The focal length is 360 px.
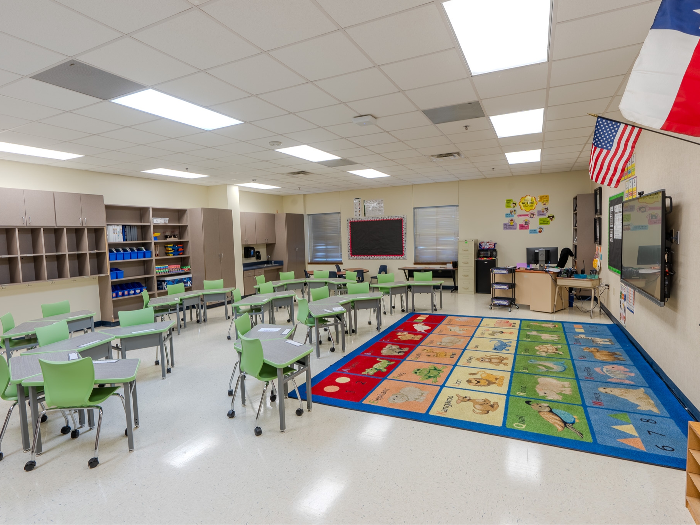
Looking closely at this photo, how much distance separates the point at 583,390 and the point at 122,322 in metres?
5.63

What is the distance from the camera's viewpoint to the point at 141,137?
5083mm

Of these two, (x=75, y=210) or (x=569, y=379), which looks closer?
(x=569, y=379)

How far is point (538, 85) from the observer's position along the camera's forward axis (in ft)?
12.2

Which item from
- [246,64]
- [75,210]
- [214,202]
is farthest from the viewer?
[214,202]

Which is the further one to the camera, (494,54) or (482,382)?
(482,382)

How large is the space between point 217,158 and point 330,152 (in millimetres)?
2050

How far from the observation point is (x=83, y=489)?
2.68 metres

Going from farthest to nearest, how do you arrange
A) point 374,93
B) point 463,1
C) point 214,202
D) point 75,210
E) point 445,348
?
1. point 214,202
2. point 75,210
3. point 445,348
4. point 374,93
5. point 463,1

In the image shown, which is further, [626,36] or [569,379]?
[569,379]

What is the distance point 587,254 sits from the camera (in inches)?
342

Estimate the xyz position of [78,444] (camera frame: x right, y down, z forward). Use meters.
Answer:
(-2.46, 1.65, 3.28)

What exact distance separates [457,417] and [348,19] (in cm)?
347

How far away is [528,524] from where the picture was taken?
221 cm

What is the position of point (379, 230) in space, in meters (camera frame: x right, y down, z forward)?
(0.93, -1.04, 11.71)

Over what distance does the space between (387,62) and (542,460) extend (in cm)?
348

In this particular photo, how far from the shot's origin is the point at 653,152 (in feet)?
14.5

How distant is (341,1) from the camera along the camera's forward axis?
2322mm

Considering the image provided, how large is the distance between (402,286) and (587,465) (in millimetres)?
5231

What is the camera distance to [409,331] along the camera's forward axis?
6.54 meters

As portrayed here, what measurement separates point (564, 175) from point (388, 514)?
378 inches

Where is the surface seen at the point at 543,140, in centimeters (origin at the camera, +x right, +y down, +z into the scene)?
(319, -201, 603)

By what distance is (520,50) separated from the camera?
3.06m
